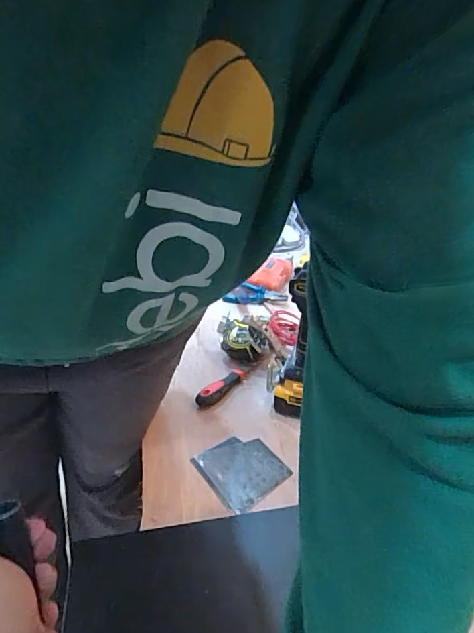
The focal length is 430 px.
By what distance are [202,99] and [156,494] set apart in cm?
47.2

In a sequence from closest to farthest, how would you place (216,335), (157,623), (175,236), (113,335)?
(175,236)
(113,335)
(157,623)
(216,335)

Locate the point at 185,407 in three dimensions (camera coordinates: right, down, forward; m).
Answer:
(-0.082, 0.143, 0.681)

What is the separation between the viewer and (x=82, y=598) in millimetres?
389

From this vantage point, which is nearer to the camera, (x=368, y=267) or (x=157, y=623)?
(x=368, y=267)

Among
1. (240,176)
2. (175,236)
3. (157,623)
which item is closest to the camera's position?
(240,176)

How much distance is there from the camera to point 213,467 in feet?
1.878

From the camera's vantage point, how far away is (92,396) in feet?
1.754

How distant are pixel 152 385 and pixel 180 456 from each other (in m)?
0.103

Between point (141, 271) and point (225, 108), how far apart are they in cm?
10.5

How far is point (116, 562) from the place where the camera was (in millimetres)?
419

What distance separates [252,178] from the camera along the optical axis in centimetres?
20.4

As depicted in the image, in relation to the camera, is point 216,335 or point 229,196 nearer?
point 229,196

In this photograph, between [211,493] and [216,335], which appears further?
[216,335]

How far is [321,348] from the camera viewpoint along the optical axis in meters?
0.212

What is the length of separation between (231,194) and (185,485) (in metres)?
0.432

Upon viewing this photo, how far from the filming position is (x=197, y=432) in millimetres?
635

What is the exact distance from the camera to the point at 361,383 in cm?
19.2

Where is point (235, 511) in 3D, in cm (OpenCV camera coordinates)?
(-0.1, 23.2, 51.6)

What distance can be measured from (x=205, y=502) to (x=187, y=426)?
0.140m

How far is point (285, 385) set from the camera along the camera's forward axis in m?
0.654

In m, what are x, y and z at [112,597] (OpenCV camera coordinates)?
(-0.114, 0.256, 0.395)

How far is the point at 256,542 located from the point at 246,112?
1.354 feet
